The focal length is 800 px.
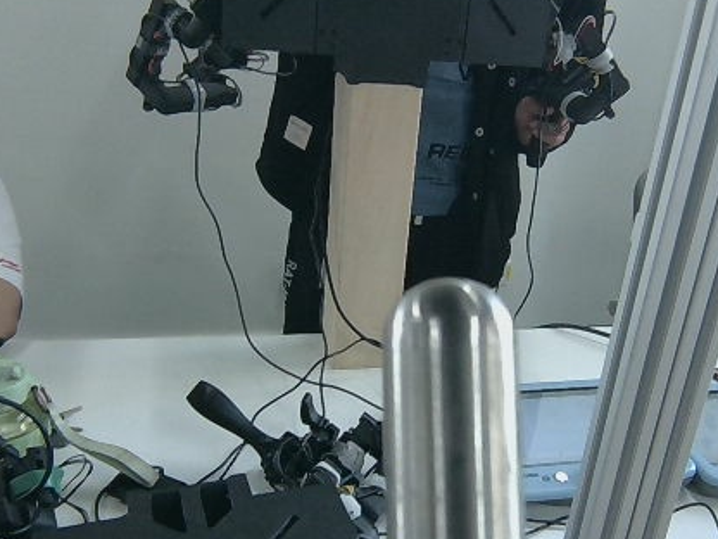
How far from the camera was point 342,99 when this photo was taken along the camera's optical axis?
104.2 centimetres

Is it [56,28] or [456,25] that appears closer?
[456,25]

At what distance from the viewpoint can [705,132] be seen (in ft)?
1.40

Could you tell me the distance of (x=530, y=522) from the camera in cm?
84.7

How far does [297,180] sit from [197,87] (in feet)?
0.71

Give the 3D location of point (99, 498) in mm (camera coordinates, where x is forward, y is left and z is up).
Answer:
(846, 272, -240)

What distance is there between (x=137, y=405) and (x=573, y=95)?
730 mm

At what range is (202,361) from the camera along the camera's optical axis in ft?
3.77

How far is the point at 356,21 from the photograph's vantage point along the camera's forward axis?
0.97 meters

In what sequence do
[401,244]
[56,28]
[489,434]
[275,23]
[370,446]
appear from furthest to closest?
1. [56,28]
2. [401,244]
3. [275,23]
4. [370,446]
5. [489,434]

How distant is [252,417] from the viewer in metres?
1.01

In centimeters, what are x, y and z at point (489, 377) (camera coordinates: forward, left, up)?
(10.6, -1.7, -1.4)

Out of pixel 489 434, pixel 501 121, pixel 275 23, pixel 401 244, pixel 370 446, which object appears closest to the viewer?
pixel 489 434

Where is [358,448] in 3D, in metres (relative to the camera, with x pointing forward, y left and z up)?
(0.889, 0.001, -0.200)

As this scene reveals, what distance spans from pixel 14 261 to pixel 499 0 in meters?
0.80

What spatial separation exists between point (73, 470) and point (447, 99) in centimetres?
81.6

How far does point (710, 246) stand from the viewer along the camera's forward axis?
1.469 ft

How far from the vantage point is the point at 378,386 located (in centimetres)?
110.3

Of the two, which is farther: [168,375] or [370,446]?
[168,375]

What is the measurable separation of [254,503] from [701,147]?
44.7 cm

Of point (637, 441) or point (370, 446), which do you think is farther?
point (370, 446)

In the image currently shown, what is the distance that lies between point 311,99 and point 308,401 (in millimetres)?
577

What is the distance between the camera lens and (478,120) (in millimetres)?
1350
